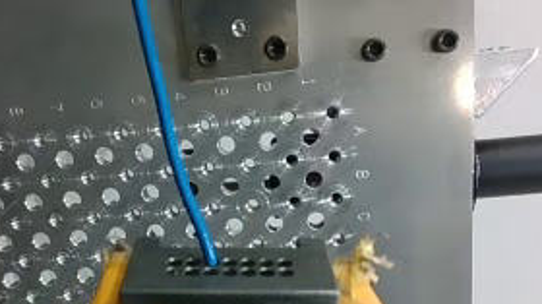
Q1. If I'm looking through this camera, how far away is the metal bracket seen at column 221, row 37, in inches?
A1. 10.2

